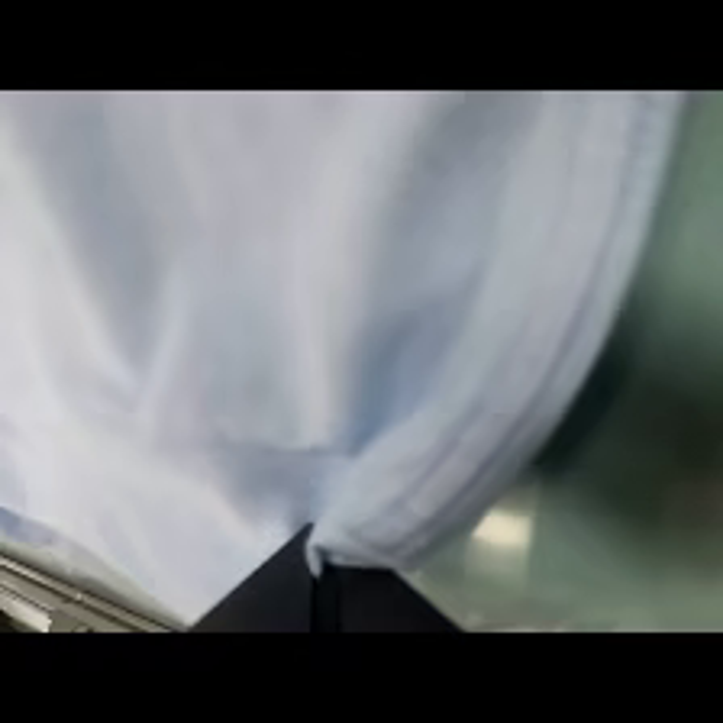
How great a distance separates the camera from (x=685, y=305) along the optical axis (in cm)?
10.7

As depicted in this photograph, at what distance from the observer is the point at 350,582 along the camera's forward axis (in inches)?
6.02

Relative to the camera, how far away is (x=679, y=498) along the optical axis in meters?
0.131

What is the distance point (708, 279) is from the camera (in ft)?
0.336

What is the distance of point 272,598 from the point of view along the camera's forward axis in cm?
14.4

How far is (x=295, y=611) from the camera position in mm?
140
